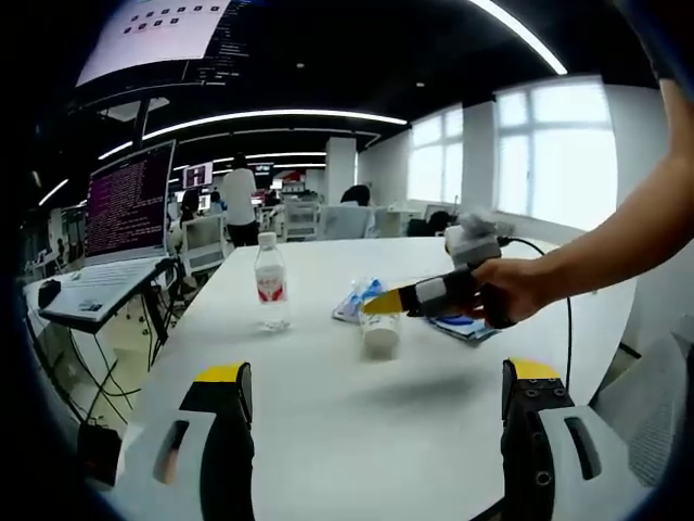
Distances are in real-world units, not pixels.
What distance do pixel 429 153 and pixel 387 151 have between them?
1.904 m

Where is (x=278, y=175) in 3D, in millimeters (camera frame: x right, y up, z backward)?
(-2562, 2567, -5697)

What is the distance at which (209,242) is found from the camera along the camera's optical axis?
1.736 m

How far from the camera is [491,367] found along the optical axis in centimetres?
30.3

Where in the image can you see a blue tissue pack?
(355, 299)

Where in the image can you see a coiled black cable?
(569,317)

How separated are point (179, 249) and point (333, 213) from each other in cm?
147.8

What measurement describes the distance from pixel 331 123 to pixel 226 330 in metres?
5.602

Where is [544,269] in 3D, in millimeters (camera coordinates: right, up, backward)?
(191, -3, -198)

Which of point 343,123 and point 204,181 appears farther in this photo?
point 343,123

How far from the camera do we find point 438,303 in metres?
0.258

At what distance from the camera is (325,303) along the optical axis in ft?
1.673

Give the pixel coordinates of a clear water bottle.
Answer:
(269, 282)

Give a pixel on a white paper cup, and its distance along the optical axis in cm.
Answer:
[381, 331], 33.4 cm

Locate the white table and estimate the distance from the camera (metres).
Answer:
(326, 423), 0.216 metres

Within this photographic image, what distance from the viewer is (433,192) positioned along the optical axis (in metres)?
4.051

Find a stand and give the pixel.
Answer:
[121,291]

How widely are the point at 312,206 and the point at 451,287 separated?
10.968ft

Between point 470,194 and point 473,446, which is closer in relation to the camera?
point 473,446

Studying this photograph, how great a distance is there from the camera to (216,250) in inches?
71.03

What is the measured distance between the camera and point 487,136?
2.544 meters

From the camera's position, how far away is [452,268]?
0.776 m

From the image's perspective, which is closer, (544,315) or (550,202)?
(544,315)
